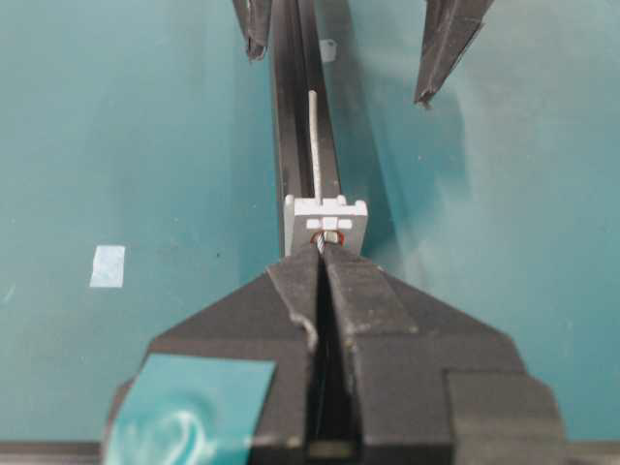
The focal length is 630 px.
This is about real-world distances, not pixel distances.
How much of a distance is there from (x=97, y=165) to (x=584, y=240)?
197 mm

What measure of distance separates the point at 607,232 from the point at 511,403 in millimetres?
209

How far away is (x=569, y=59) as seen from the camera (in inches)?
13.05

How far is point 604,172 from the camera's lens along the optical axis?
10.96 inches

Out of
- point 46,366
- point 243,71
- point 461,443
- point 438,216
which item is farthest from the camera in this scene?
point 243,71

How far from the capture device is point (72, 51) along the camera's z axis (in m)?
0.293

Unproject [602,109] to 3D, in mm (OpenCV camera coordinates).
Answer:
(144, -64, 307)

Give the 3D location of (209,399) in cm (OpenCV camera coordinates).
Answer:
(-1.1, 1.8, 7.2)

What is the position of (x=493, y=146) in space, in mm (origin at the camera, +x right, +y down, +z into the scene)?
(84, -43, 282)

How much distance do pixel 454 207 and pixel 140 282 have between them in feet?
0.417

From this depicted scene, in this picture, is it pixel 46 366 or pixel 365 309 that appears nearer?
pixel 365 309

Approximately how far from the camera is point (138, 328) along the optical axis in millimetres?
207

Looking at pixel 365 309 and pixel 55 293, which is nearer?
pixel 365 309

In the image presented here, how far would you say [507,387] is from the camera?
0.075 m

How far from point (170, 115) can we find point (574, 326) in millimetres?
183

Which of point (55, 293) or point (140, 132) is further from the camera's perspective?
point (140, 132)

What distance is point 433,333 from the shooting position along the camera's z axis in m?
0.085

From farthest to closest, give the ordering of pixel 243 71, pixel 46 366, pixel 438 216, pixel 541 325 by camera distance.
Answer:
pixel 243 71, pixel 438 216, pixel 541 325, pixel 46 366

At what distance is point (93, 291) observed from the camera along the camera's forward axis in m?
0.214

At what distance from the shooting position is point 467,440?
68 millimetres

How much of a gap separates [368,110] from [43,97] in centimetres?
14.3

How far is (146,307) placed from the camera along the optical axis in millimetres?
212

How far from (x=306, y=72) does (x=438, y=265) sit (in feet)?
0.293
